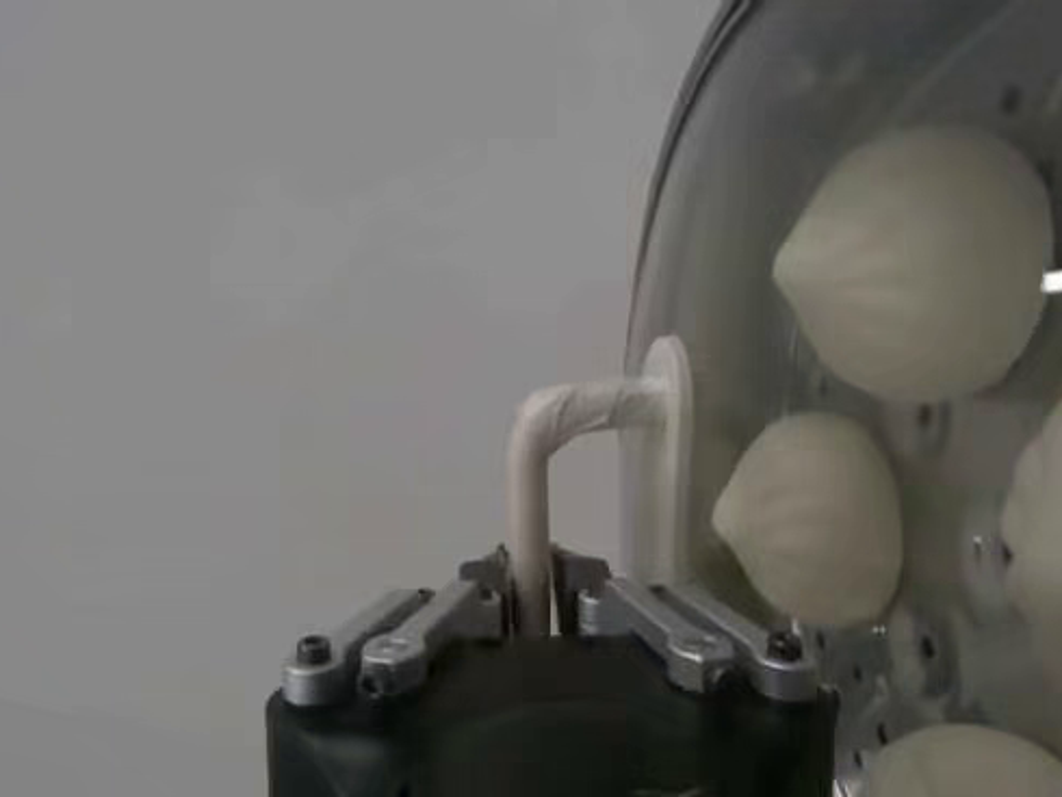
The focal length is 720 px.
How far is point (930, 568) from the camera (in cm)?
23.0
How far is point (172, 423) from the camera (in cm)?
47.4
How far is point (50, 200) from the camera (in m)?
0.475
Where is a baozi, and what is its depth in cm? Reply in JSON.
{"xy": [807, 516], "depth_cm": 23.8}
